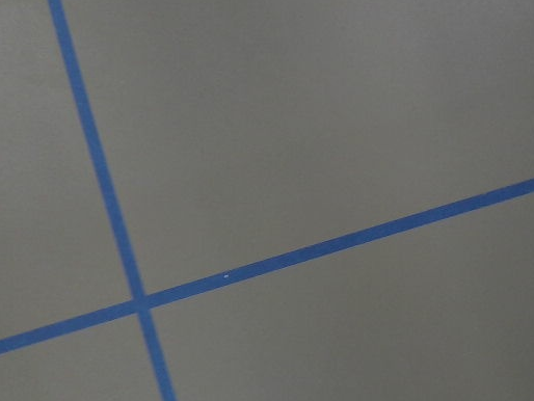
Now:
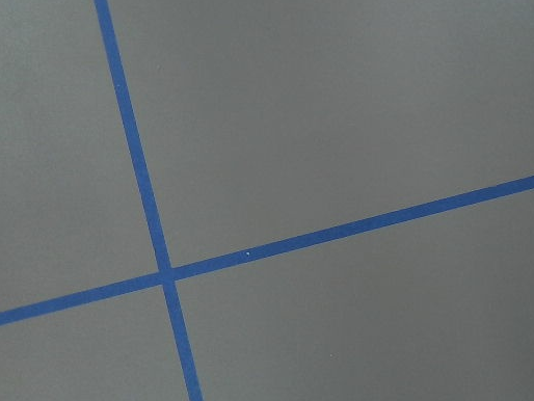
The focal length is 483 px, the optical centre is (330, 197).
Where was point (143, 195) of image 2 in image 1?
[113, 219]
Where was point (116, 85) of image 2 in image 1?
[79, 104]
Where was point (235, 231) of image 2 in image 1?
[212, 253]
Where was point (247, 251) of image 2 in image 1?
[226, 274]
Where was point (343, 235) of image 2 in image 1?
[327, 252]
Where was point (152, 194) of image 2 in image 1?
[122, 218]
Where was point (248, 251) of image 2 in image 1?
[227, 274]
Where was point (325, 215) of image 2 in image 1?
[307, 232]
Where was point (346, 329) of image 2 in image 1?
[335, 352]
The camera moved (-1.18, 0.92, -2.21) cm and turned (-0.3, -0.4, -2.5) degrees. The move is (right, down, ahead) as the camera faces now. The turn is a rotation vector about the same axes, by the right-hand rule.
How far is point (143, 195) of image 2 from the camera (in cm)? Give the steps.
Match in image 1: (113, 219)
Lens distortion: small
With the camera's turn undone = (113, 219) rotated by (0.3, 0.4, 2.5) degrees = (116, 207)
Parallax in x = 116 - 143 = -27 px
Pixels from centre = 116 - 330 = -214 px
Depth = (focal length * move right - pixels from centre * move ahead) / parallax = (483 * (-1.18) - (-214) * (-2.21)) / (-27) = (-569.94 - 472.94) / (-27) = -1042.88 / (-27) = 38.6 cm
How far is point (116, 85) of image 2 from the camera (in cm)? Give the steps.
Match in image 1: (79, 104)
Lens distortion: small
With the camera's turn undone = (79, 104) rotated by (0.3, 0.4, 2.5) degrees = (87, 91)
Parallax in x = 87 - 116 = -29 px
Pixels from centre = 87 - 330 = -243 px
Depth = (focal length * move right - pixels from centre * move ahead) / parallax = (483 * (-1.18) - (-243) * (-2.21)) / (-29) = (-569.94 - 537.03) / (-29) = -1106.97 / (-29) = 38.2 cm
